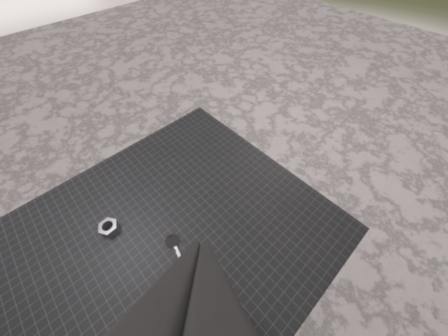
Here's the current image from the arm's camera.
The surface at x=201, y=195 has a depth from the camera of 47.9 cm.
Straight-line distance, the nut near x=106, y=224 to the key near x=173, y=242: 13.8 cm.
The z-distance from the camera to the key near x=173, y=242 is 41.5 cm.
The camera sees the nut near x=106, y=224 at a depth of 43.2 cm.
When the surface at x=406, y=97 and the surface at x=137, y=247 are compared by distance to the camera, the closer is the surface at x=137, y=247.
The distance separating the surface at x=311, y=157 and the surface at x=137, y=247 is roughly 159.5 cm.
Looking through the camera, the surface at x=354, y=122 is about 200.0 cm away.
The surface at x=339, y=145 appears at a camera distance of 182.8 cm.
